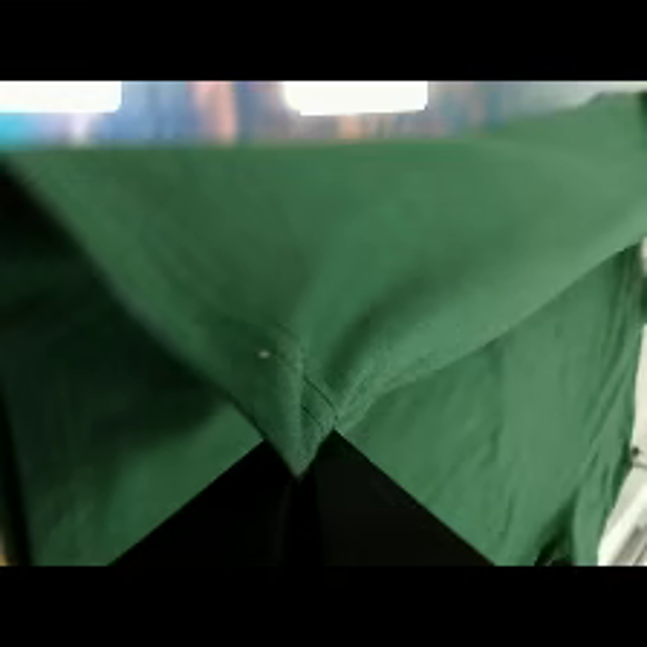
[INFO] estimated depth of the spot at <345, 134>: 28.6 centimeters
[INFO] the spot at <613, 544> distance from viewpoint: 74.4 centimeters
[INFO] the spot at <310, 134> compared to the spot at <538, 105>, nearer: the spot at <310, 134>
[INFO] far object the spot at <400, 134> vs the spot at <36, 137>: the spot at <400, 134>
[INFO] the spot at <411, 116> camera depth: 31.9 centimeters
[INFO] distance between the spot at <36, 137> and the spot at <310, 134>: 11.3 centimeters
